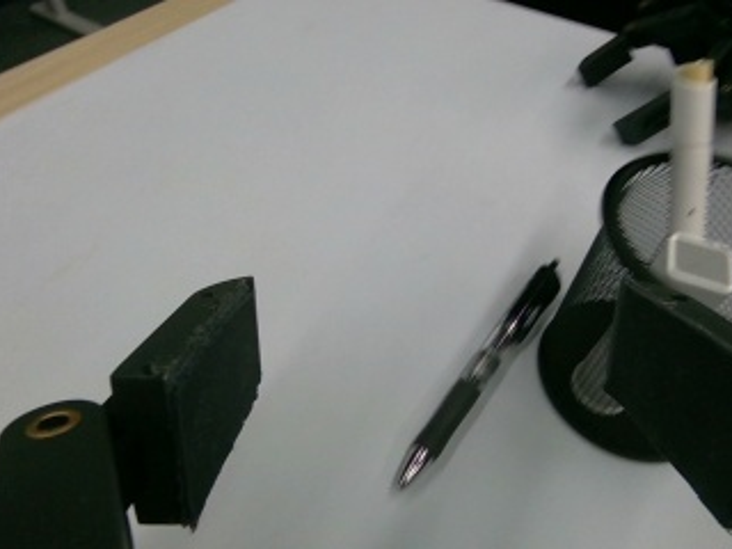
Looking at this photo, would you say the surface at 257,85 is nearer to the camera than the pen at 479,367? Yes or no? No
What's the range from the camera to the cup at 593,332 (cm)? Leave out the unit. 19.8
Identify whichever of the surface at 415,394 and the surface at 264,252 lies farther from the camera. surface at 264,252
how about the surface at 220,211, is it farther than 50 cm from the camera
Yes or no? No
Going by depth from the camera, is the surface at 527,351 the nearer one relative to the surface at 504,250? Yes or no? Yes
